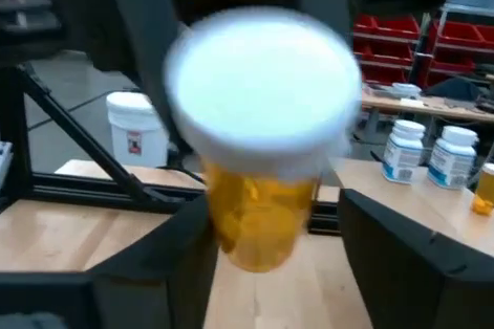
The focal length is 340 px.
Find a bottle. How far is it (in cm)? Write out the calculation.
Position in the image: (404, 151)
Edge pixels: (396, 181), (410, 122)
Size in pixels = sqrt((410 - 396)^2 + (181 - 122)^2) = 61 px
Physical size ≈ 8.5 cm
Depth = focal length * physical size / size in pixels = 340 * 8.5 / 61 = 47.4 cm
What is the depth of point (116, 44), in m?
0.106
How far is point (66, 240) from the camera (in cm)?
50.9
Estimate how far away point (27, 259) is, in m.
0.462
